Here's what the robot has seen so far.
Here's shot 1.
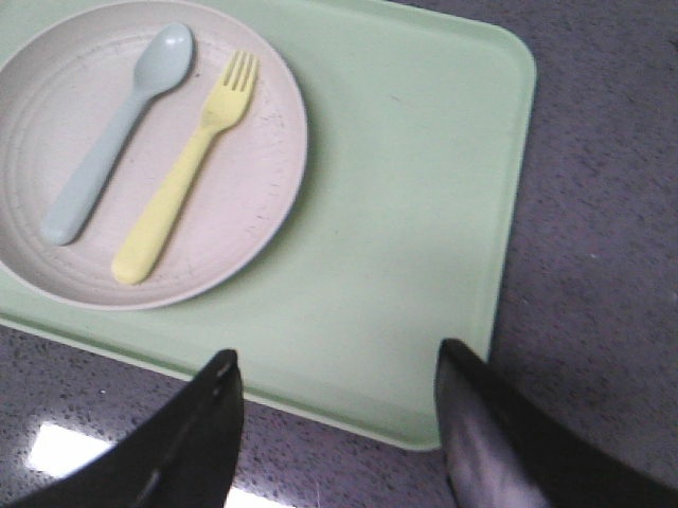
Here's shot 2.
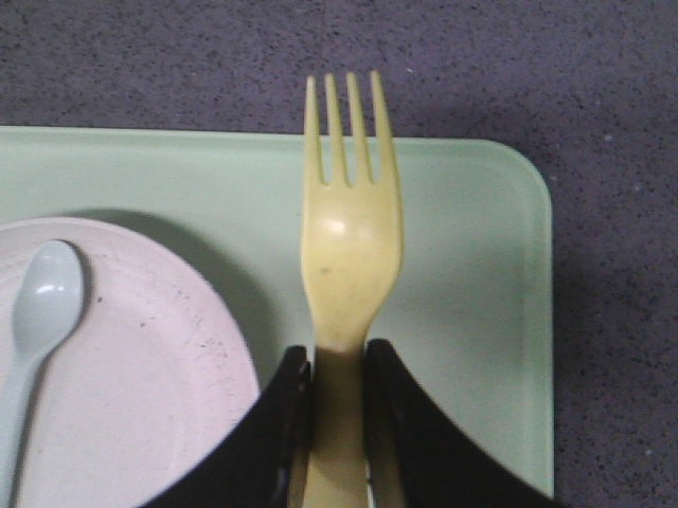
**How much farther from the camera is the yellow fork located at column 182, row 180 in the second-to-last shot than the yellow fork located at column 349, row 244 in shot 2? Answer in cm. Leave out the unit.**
19.7

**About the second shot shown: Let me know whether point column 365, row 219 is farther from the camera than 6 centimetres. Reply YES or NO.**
YES.

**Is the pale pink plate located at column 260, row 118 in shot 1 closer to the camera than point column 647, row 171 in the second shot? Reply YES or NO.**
NO.

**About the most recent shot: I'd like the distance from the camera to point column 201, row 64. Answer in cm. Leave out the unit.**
27.6

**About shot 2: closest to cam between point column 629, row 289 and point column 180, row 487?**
point column 180, row 487

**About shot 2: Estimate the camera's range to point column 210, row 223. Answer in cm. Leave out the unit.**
25.7

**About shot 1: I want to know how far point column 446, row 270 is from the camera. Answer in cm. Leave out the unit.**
30.8

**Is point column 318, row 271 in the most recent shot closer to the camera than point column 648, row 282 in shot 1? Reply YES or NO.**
YES.

